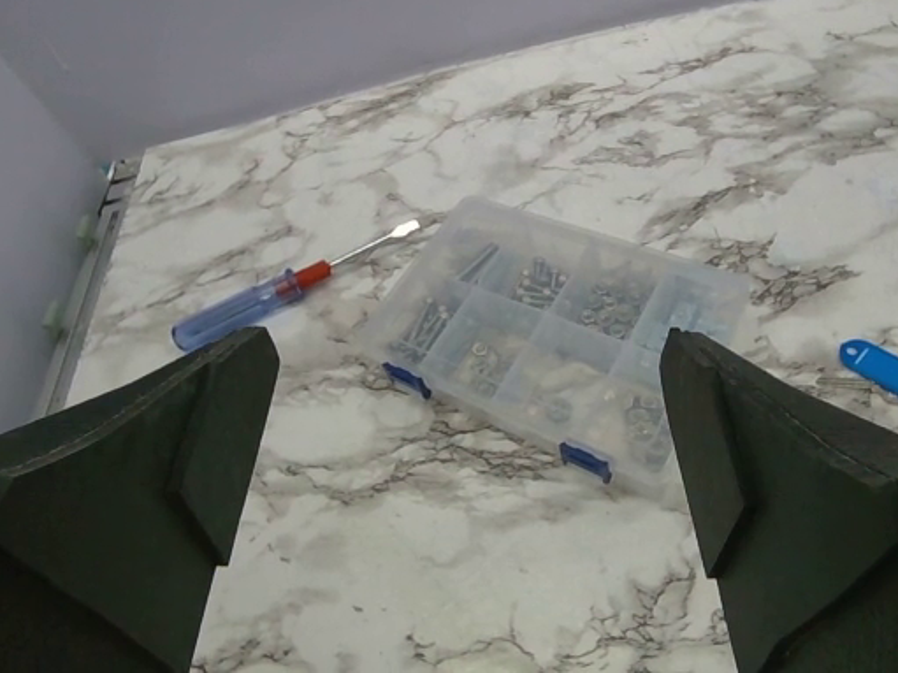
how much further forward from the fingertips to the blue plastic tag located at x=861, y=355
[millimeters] 129 mm
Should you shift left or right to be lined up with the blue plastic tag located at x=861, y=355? right
